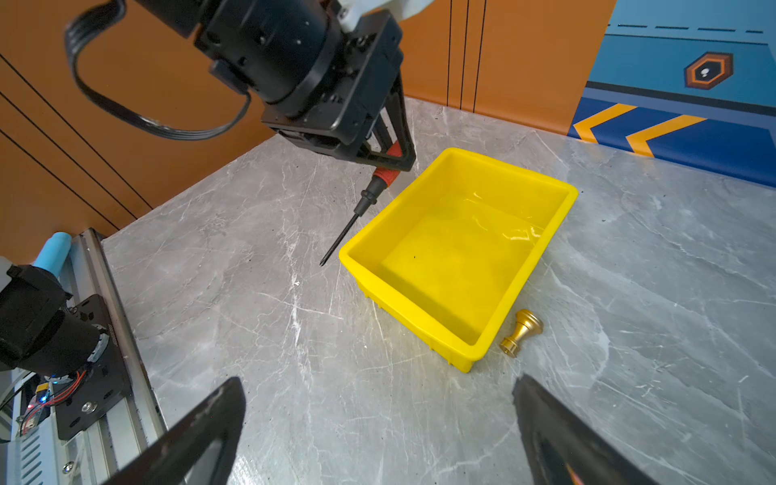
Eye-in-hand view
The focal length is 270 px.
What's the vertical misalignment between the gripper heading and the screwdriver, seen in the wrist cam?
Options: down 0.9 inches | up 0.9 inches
up 0.9 inches
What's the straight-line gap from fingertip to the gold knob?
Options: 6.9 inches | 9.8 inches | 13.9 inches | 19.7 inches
9.8 inches
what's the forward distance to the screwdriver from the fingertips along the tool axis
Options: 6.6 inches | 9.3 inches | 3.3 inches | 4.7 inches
6.6 inches
